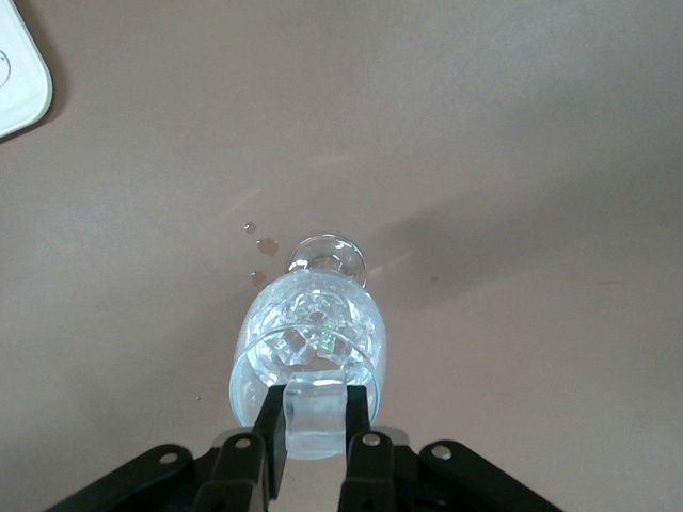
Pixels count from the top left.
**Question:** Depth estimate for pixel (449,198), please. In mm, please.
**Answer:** 350 mm

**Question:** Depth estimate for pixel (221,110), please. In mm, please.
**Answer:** 336 mm

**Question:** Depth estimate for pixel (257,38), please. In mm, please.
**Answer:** 323 mm

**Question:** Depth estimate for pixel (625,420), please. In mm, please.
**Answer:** 398 mm

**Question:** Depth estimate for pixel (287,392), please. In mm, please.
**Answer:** 149 mm

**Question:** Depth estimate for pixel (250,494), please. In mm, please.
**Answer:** 89 mm

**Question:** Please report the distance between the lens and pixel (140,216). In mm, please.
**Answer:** 356 mm

